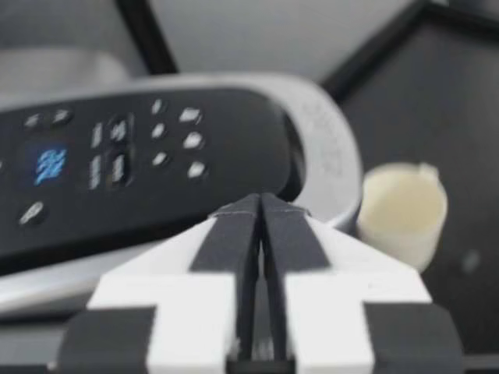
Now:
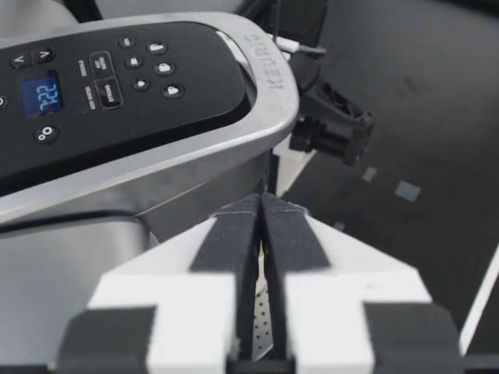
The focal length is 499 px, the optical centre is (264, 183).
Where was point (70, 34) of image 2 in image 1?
[101, 96]
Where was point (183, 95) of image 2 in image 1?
[209, 176]
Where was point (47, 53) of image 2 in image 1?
[65, 115]
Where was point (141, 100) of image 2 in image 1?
[155, 180]
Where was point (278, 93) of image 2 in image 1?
[334, 182]
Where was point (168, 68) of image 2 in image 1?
[197, 141]
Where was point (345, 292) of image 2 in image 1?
on the gripper
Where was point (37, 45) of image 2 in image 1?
[59, 105]
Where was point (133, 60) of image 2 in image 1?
[158, 129]
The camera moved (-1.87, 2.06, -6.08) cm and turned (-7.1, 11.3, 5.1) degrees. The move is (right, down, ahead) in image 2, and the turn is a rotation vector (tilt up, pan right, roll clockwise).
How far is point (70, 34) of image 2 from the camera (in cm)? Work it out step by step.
Same point in image 1: (101, 96)
Lens distortion: small
Without the rotation = (101, 96) rotated by (7.1, -11.3, -5.1) degrees = (-35, 41)
Parallax in x = -35 - 70 = -105 px
Pixels from centre = -35 - 264 = -299 px
Depth = (focal length · move right - pixels from centre · move ahead) / parallax = (499 · (-1.87) - (-299) · (-6.08)) / (-105) = (-933.13 - 1817.92) / (-105) = -2751.05 / (-105) = 26.2 cm
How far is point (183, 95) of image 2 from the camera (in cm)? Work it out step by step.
Same point in image 1: (209, 176)
Lens distortion: small
Without the rotation = (209, 176) rotated by (7.1, -11.3, -5.1) degrees = (102, 122)
Parallax in x = 102 - 183 = -81 px
Pixels from centre = 102 - 264 = -162 px
Depth = (focal length · move right - pixels from centre · move ahead) / parallax = (499 · (-1.87) - (-162) · (-6.08)) / (-81) = (-933.13 - 984.96) / (-81) = -1918.09 / (-81) = 23.7 cm
